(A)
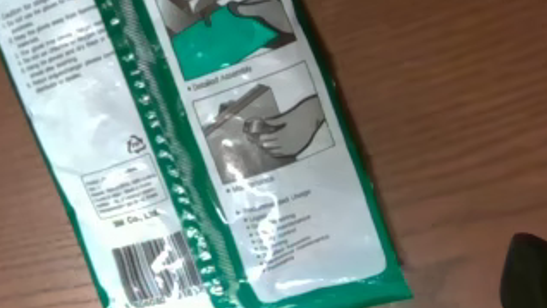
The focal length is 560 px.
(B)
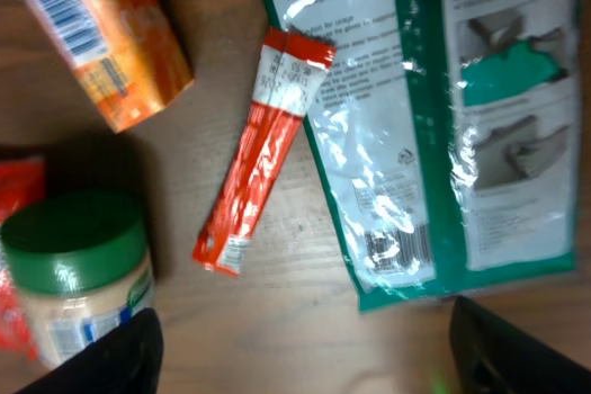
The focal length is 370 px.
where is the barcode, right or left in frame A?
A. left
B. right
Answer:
A
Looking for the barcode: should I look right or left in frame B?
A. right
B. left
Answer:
A
